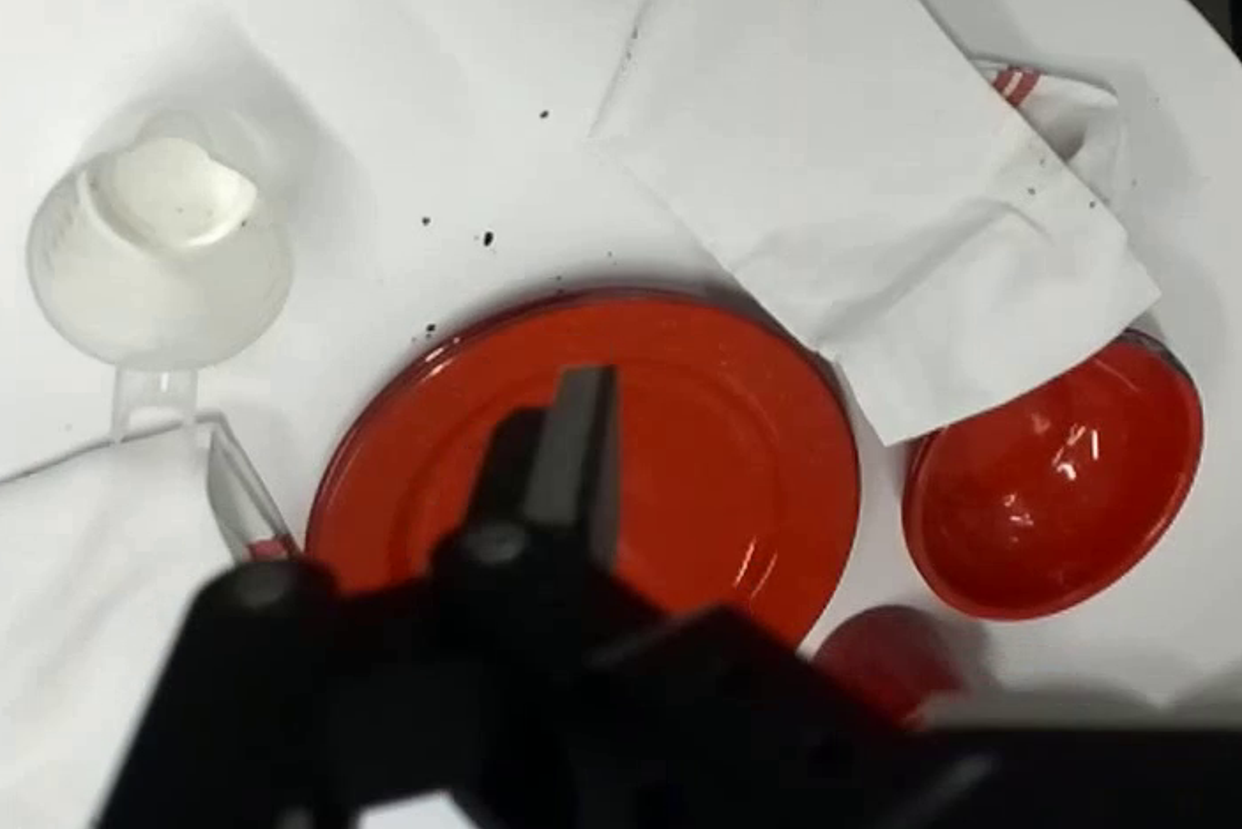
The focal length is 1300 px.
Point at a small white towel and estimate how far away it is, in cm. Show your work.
Position in the image: (804, 121)
Edges: (700, 239), (952, 41)
Span in the image = √((952 - 700)² + (239 - 41)²) = 320 px
Real span ≈ 13.4 cm
Depth = focal length · real span / span in the image = 1300 · 13.4 / 320 = 54.4 cm
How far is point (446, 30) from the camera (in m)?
0.504
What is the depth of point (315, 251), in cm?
52.2
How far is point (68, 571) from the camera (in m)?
0.540
